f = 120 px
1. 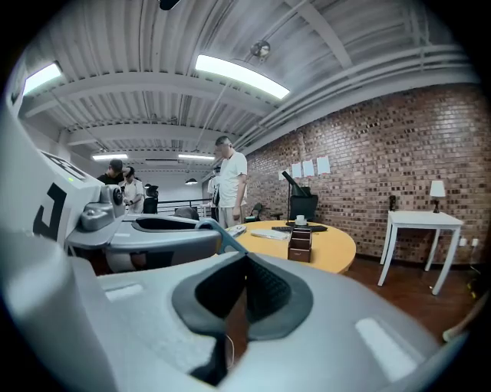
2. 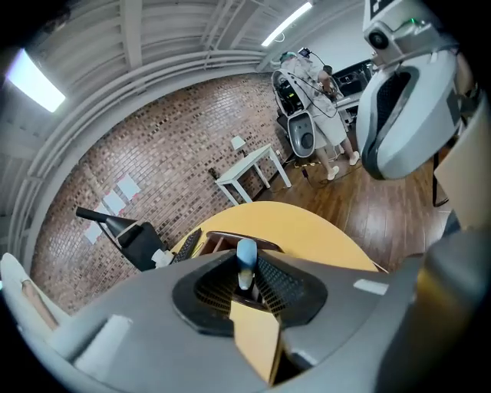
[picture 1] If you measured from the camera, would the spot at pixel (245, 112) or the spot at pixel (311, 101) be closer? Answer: The spot at pixel (311, 101).
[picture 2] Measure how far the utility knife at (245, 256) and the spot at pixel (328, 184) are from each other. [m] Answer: 1.65 m.
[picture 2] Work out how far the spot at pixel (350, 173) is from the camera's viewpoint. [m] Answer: 1.18 m.
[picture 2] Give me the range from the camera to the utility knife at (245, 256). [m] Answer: 0.10 m.
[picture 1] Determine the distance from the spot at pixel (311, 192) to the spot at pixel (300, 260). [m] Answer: 1.85 m.
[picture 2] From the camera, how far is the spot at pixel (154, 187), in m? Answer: 1.33 m.
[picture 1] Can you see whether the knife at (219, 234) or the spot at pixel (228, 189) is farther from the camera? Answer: The spot at pixel (228, 189).
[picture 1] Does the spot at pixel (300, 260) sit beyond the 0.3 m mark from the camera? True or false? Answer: True.
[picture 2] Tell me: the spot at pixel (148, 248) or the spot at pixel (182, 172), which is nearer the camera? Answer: The spot at pixel (148, 248).
